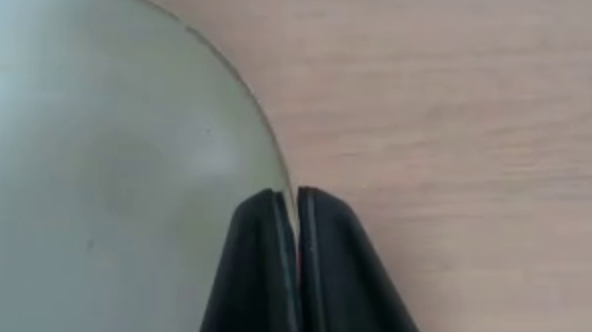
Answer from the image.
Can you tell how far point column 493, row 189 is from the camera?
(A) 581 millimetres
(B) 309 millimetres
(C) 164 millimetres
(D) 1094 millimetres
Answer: C
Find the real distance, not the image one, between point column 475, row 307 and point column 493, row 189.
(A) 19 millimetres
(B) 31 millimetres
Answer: B
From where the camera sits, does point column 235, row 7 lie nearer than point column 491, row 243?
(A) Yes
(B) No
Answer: B
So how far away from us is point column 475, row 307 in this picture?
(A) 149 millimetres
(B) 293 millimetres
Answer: A
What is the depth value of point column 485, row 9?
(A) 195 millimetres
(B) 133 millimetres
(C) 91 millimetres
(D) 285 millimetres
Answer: A
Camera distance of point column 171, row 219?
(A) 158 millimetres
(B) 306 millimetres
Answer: A
